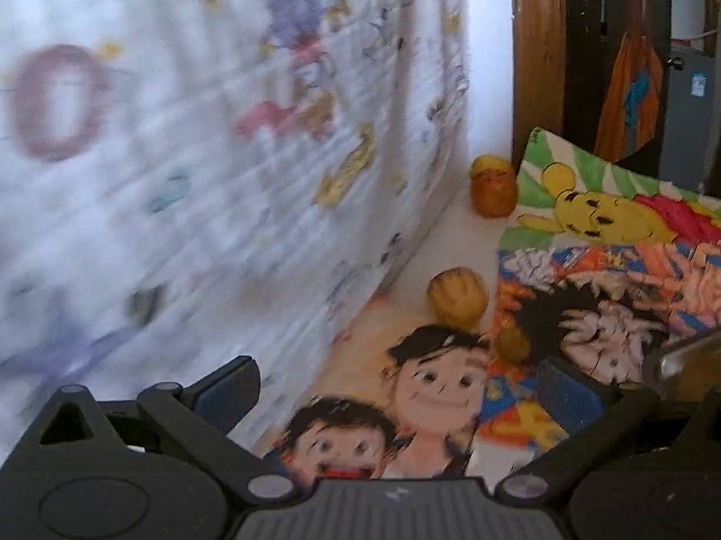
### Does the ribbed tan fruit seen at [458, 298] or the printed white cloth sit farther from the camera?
The ribbed tan fruit

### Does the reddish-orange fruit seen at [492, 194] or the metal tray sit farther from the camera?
The reddish-orange fruit

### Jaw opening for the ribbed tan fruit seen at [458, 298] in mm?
53 mm

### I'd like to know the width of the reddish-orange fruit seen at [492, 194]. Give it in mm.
61 mm

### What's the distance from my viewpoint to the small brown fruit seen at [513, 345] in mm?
331 mm

